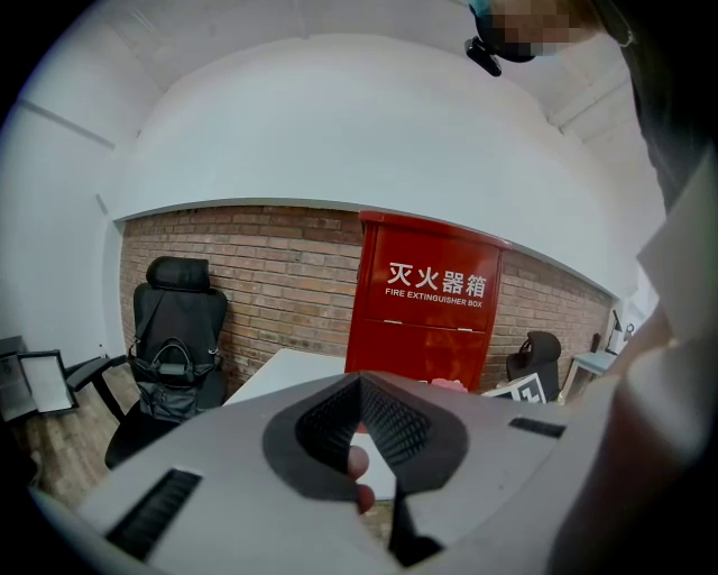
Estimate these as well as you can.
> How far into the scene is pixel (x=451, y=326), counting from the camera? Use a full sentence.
The camera depth at pixel (x=451, y=326) is 336mm.
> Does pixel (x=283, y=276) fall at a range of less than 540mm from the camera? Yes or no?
no
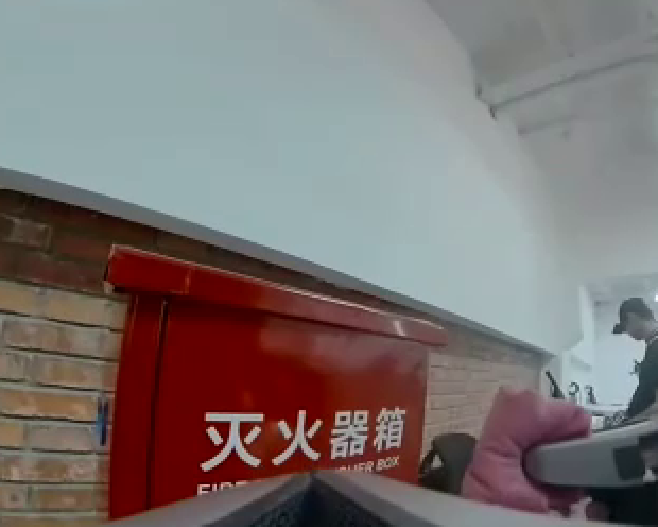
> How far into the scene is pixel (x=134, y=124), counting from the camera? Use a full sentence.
The camera depth at pixel (x=134, y=124) is 464mm.
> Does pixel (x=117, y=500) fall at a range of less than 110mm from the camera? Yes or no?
no
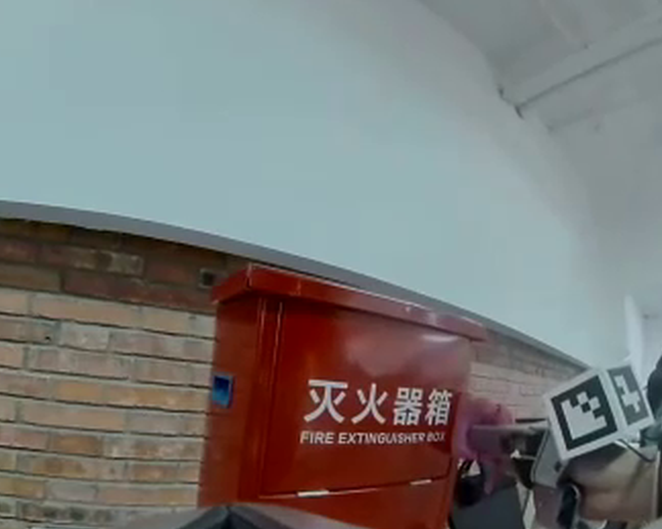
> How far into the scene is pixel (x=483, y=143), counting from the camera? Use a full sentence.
The camera depth at pixel (x=483, y=143) is 1353mm.
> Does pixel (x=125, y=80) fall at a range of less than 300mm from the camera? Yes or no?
no
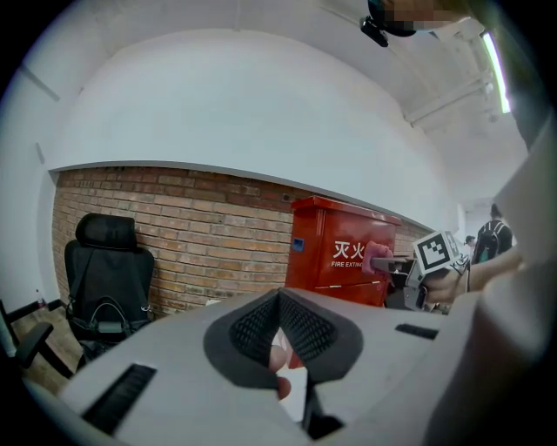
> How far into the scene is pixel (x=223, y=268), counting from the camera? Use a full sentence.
The camera depth at pixel (x=223, y=268) is 662mm.
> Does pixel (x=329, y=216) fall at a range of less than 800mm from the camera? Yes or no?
yes
